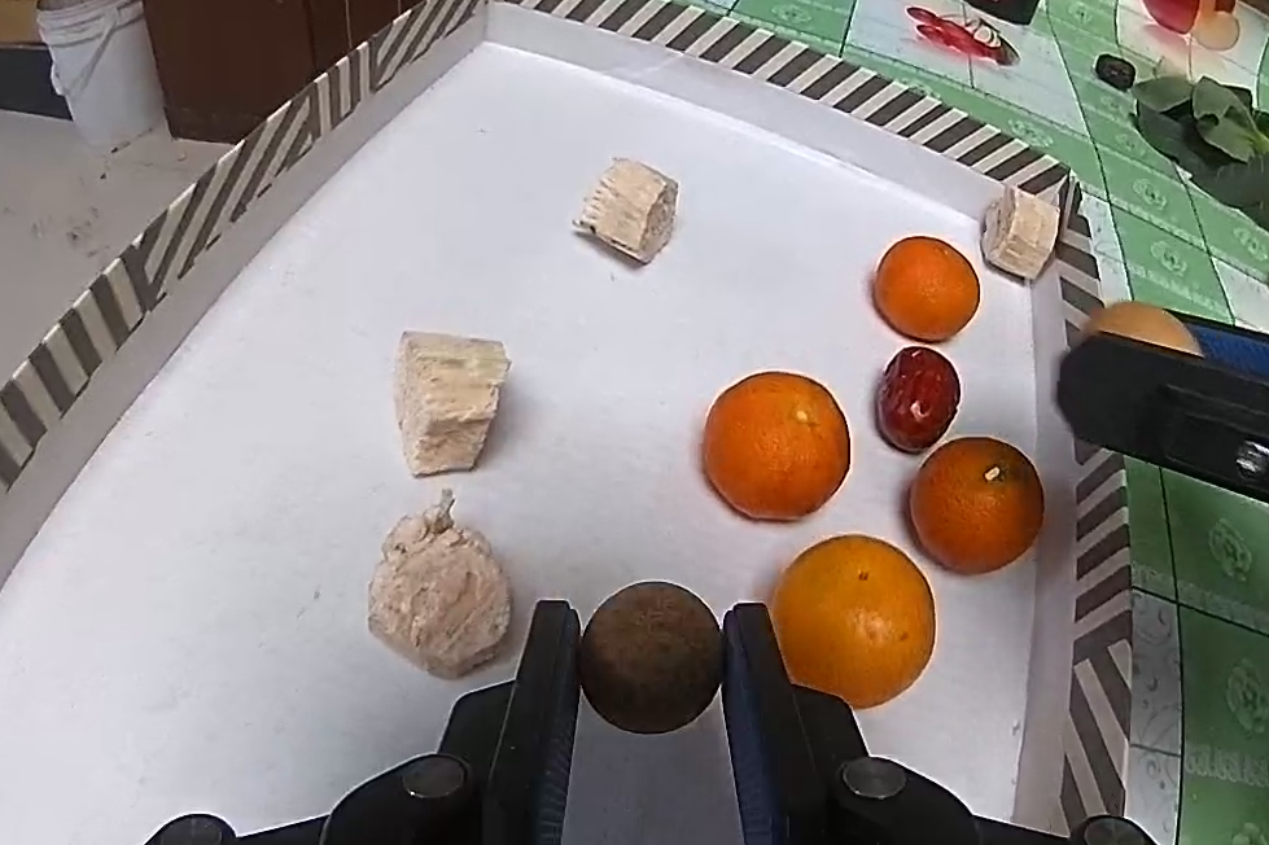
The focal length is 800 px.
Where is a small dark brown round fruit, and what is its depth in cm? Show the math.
Pixel: (652, 643)
Endpoints: (650, 582), (650, 732)
Apparent span = 732 - 582 = 150 px
Actual span ~ 2.3 cm
Depth = focal length * actual span / apparent span = 800 * 2.3 / 150 = 12.3 cm
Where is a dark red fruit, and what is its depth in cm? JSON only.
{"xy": [918, 385], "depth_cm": 19.0}
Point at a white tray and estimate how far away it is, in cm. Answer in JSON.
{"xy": [112, 625], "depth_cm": 13.1}
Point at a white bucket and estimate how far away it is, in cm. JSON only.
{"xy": [90, 17], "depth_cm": 116.9}
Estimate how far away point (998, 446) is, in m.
0.167
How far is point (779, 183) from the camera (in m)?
0.253
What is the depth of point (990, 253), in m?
0.245
